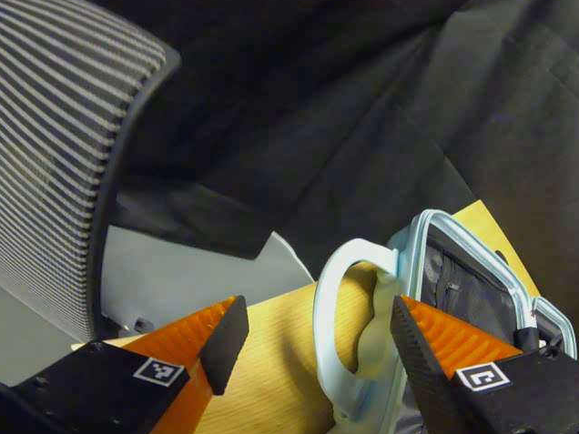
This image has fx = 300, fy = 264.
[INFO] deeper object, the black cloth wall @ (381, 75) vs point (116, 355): the black cloth wall @ (381, 75)
